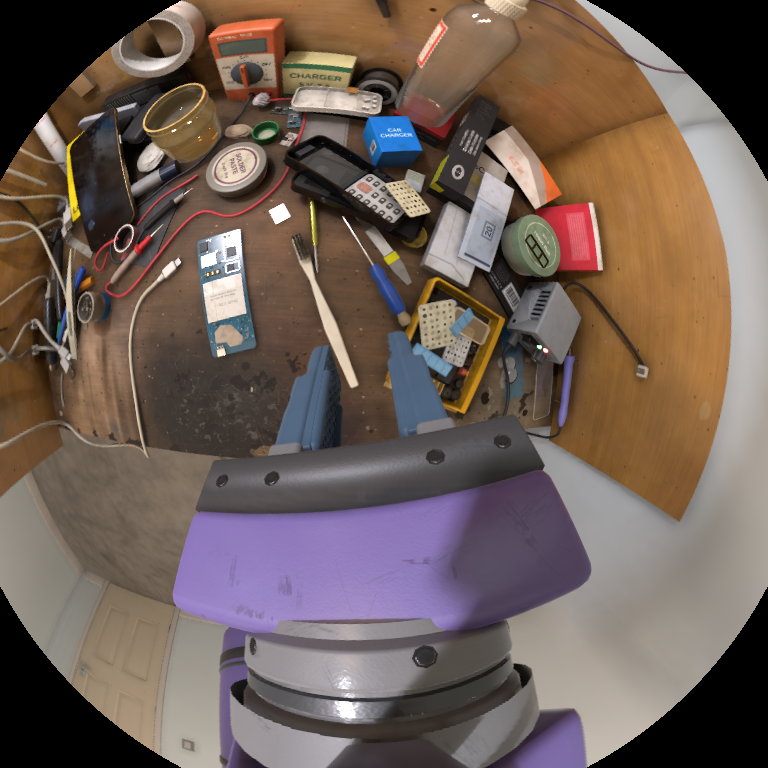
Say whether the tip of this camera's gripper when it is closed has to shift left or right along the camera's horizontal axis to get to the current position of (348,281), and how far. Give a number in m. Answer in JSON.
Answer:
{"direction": "left", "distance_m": 0.020}

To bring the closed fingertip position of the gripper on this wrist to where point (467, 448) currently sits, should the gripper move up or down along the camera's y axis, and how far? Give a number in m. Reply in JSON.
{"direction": "down", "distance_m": 0.030}

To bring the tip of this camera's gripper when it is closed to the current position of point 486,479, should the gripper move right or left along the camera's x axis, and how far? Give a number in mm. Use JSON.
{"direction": "right", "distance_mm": 35}

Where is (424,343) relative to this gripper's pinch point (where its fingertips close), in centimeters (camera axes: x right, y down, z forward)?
(5.0, -2.3, 8.8)

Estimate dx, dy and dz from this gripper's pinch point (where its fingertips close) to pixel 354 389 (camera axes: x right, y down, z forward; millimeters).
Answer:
(-16, 20, 96)

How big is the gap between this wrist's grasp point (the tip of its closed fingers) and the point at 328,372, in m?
0.035

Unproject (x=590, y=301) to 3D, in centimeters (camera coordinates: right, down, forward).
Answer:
(25.3, -10.1, 24.0)

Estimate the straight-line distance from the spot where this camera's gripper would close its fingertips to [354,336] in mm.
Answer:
89

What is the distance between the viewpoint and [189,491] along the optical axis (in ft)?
3.125

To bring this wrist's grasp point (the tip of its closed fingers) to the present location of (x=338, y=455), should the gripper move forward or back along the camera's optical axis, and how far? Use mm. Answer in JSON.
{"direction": "back", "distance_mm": 86}

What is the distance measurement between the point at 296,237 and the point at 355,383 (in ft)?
0.470

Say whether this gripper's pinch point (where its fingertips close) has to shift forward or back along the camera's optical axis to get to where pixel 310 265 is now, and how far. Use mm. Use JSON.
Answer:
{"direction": "forward", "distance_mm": 52}

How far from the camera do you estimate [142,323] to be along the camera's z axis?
175 millimetres

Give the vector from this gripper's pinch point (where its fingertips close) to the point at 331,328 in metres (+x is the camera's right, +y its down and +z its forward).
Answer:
(-0.034, -0.034, 0.071)

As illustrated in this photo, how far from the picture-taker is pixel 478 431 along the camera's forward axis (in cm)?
6.5

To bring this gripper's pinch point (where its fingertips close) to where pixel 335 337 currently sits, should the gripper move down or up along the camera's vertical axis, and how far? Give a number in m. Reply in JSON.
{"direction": "up", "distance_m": 0.027}

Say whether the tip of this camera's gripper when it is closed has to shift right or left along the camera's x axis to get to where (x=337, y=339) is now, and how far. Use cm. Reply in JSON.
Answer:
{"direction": "left", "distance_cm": 2.9}

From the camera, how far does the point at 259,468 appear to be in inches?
2.59
